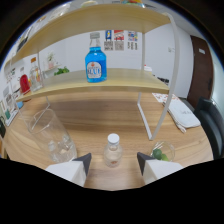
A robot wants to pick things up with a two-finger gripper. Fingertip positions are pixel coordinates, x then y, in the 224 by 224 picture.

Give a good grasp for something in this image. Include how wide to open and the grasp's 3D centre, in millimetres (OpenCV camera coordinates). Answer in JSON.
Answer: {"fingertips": [[100, 154], [126, 142]], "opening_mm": 53, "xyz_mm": [4, 63, 145]}

